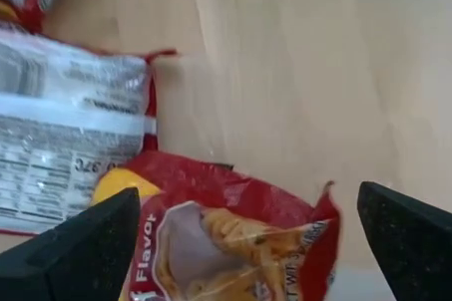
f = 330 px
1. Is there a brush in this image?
no
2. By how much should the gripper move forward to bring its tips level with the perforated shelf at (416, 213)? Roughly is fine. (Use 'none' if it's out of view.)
none
